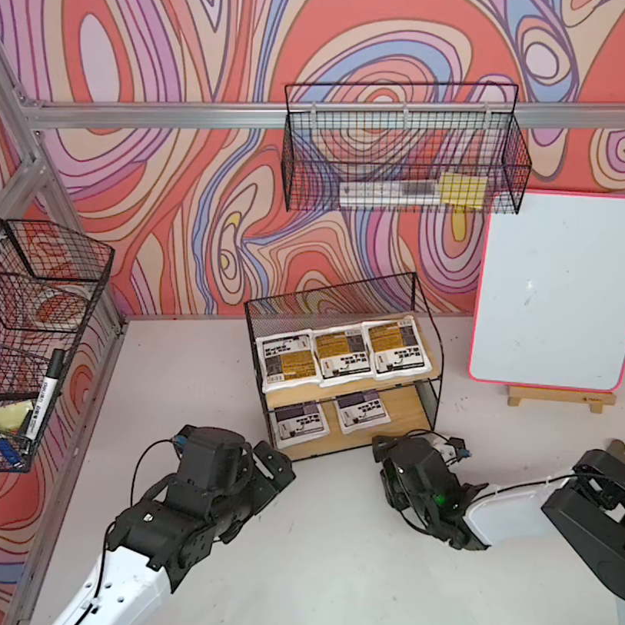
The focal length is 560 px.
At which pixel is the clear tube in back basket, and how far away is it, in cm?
(363, 192), 83.1 cm
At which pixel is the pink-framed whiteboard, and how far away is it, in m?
(565, 279), 0.954 m
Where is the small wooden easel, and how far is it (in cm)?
(595, 400), 103.0 cm
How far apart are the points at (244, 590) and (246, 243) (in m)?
0.654
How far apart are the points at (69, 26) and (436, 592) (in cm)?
100.3
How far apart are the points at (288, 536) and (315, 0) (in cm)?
81.5
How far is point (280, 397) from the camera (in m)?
0.891
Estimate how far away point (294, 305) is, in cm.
124.5
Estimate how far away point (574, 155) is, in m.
0.992
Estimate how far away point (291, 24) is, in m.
0.839
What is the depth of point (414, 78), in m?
0.898
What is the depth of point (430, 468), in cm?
74.9
